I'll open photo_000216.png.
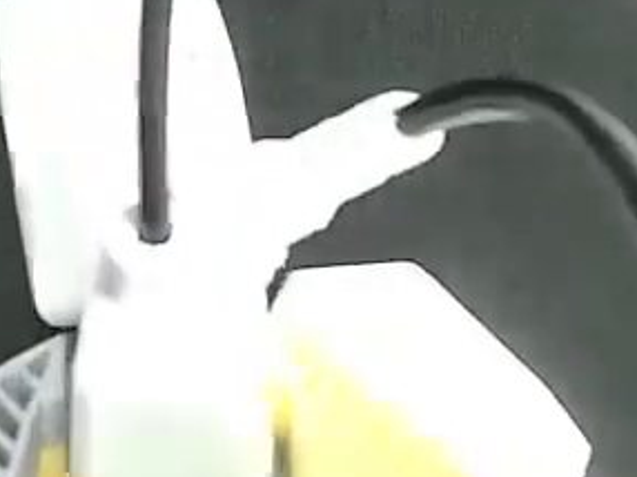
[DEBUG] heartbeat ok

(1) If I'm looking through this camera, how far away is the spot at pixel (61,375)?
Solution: Approximately 0.116 m
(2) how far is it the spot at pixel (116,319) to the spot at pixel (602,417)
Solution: Approximately 0.134 m
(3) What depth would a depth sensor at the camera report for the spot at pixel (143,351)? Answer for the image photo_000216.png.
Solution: Approximately 0.110 m
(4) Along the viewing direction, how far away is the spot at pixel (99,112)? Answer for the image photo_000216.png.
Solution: Approximately 0.120 m
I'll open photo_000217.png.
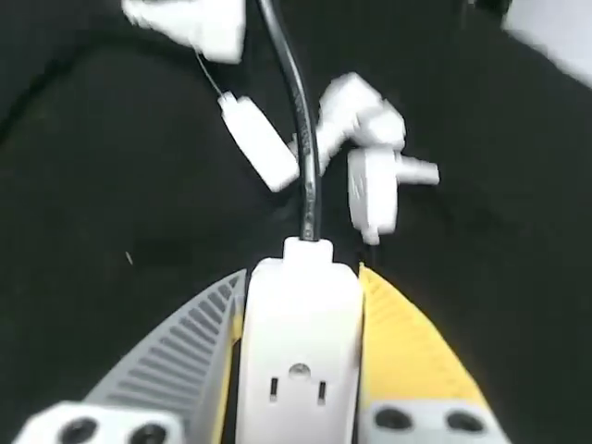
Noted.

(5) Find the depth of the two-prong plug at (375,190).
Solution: Approximately 0.273 m
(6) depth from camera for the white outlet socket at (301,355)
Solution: Approximately 0.108 m
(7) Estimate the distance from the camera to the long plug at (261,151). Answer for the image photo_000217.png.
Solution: Approximately 0.245 m
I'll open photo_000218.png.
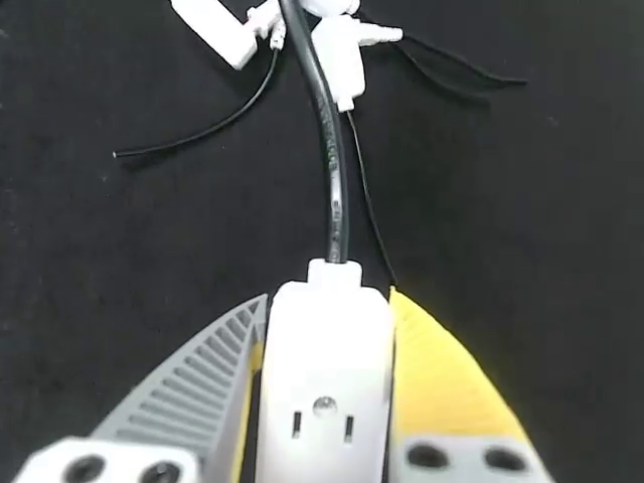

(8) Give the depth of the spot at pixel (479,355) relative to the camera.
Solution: Approximately 0.366 m
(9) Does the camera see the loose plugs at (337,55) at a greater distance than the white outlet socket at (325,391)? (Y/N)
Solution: Y
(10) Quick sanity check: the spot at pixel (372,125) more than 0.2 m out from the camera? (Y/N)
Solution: Y
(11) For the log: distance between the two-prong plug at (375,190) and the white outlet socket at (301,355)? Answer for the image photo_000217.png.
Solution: Approximately 0.182 m
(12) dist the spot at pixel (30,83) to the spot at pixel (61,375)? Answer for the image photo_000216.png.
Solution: Approximately 0.036 m
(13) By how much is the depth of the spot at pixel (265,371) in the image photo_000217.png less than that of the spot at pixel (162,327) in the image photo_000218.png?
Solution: 0.177 m
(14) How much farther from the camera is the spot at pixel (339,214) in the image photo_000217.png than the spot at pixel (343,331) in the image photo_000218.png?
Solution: 0.175 m
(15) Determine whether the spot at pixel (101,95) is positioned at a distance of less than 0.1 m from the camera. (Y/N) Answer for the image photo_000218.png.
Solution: N
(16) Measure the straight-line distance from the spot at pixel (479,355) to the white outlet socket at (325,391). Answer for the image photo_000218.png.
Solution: Approximately 0.295 m
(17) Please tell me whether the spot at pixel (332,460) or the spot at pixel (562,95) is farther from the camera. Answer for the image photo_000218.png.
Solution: The spot at pixel (562,95)
